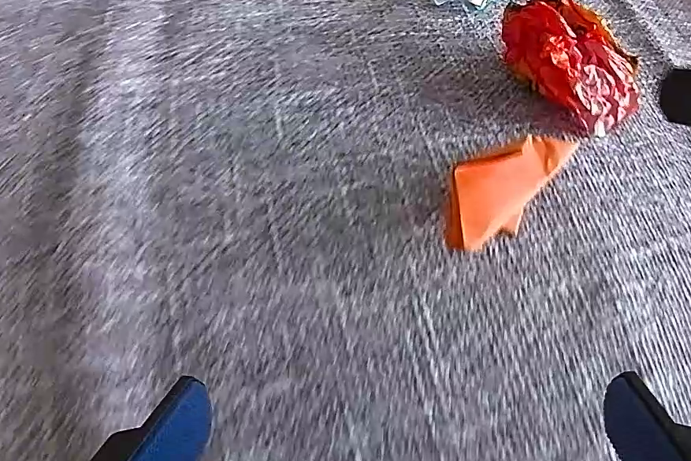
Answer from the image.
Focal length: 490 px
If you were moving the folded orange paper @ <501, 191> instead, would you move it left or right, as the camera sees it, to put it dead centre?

left

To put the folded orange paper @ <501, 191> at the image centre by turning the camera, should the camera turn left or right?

right

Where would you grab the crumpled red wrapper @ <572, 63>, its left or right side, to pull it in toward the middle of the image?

left

